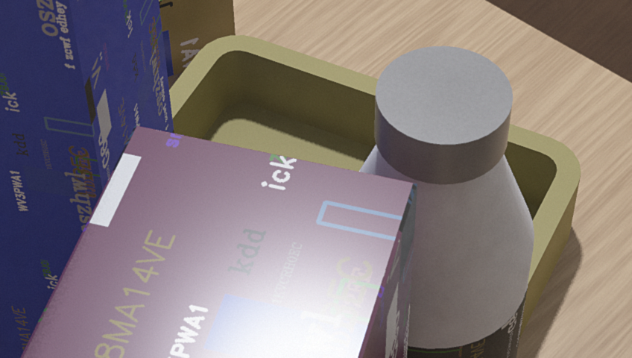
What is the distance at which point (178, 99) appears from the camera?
1.663ft

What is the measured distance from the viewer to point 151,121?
39.7 centimetres

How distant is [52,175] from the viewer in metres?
0.364

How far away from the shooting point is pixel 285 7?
579 mm

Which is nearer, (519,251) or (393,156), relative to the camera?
(393,156)

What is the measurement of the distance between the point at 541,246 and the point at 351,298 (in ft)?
0.598

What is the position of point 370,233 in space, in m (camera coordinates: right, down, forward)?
(0.011, 0.011, 0.303)

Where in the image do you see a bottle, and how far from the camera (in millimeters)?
[457,200], 339 millimeters

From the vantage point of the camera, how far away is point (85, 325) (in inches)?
11.40

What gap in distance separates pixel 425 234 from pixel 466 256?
11 mm

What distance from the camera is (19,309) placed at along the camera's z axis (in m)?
0.411

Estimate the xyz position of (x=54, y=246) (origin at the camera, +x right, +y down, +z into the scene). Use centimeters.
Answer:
(-6.6, 1.7, 38.6)

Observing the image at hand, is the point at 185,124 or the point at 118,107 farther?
the point at 185,124

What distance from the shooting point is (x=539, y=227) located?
47.0 cm

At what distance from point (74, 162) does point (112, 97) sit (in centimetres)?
1.8

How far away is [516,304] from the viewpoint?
1.209ft

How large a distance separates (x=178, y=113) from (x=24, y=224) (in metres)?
0.130

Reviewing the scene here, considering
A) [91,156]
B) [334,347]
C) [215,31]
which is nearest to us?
[334,347]
